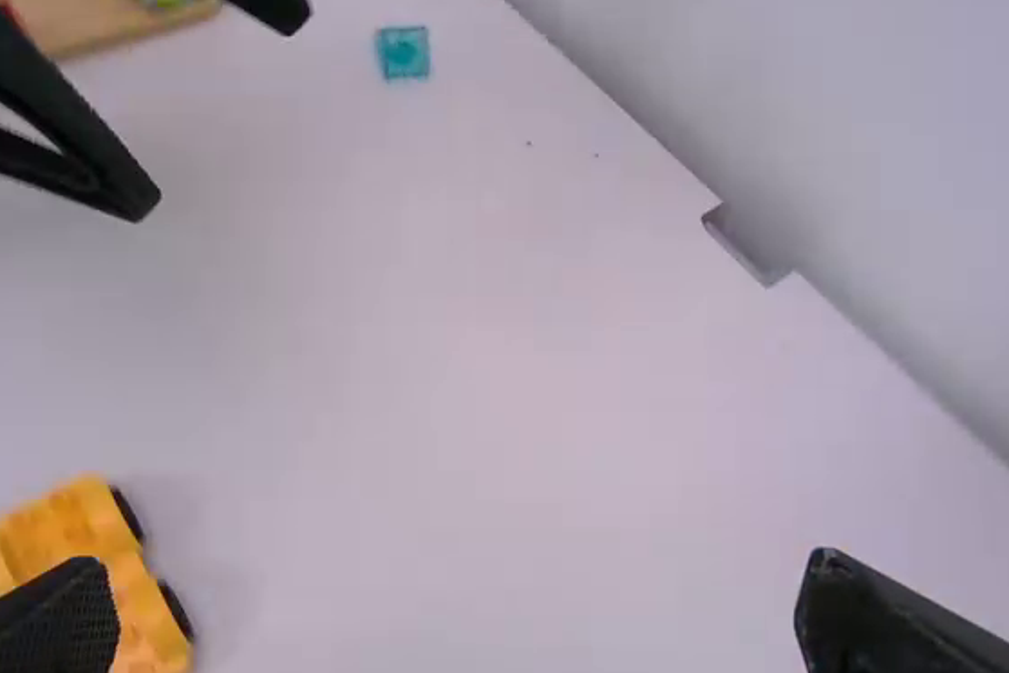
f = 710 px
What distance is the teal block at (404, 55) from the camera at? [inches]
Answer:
~19.4in
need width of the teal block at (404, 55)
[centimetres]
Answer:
~3.8cm
